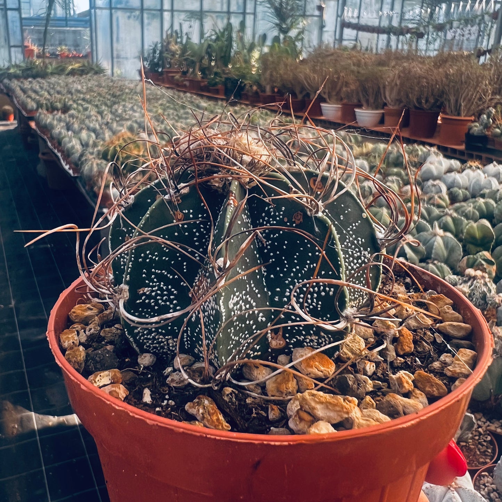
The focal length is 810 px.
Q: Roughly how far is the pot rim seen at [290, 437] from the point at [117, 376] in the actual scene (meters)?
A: Estimated: 0.076 meters.
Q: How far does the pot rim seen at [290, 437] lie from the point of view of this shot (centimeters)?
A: It's roughly 25.9 centimeters from the lens.
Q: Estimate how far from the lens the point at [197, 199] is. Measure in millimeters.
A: About 301 millimeters from the camera.
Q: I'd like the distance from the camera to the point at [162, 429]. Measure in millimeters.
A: Around 265 millimeters.
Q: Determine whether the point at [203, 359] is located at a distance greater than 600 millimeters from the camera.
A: no
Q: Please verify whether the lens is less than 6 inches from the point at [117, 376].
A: no
